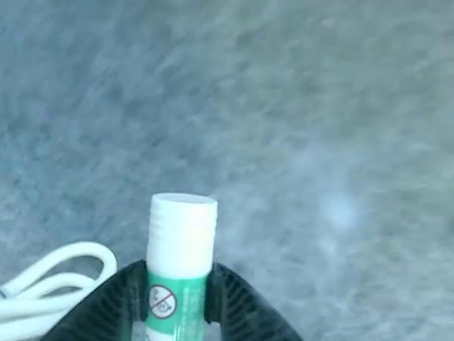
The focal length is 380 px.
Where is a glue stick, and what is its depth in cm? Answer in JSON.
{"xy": [181, 238], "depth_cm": 11.6}
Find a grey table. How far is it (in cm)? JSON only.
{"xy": [320, 124], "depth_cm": 17.4}
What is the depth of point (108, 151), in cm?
18.2
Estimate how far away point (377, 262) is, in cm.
17.6
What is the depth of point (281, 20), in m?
0.172
